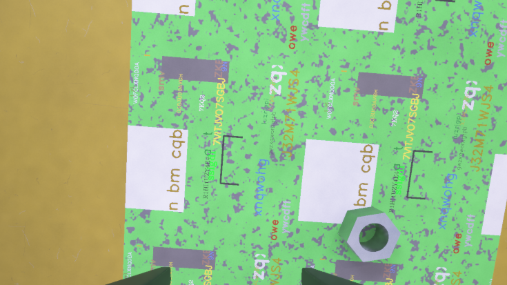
Q1. The nut: left or right of the hand? Tell me briefly.
A1. Looks like right.

Q2. Point column 310, row 256: left or right of the hand? Tell me briefly.
A2. Looks like right.

Q3. Point column 348, row 119: left or right of the hand? Tell me briefly.
A3. Looks like right.

Q4. Point column 130, row 218: left or right of the hand? Tell me briefly.
A4. Looks like left.

Q5. if the hand moves 0.05 m straight ahead, does it still fall short of point column 348, row 119
(Y/N)
A5. Y.

Q6. distance from camera to the nut? Answer in a sentence.
A6. Its depth is about 0.227 m.

